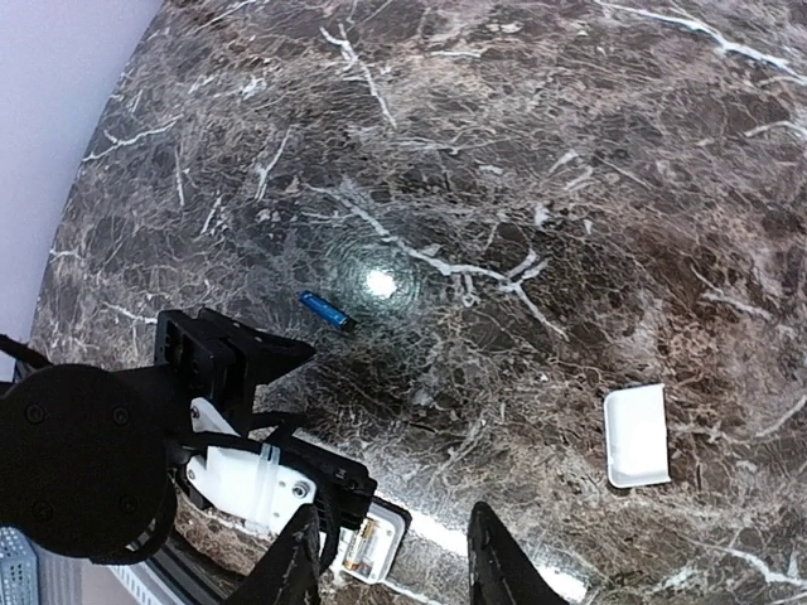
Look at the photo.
Ignoring sideways offset, the blue battery is ahead of the fingertips along the tool axis by 217 millimetres.
To be in line with the blue battery, the fingertips should slide 60 millimetres to the left.
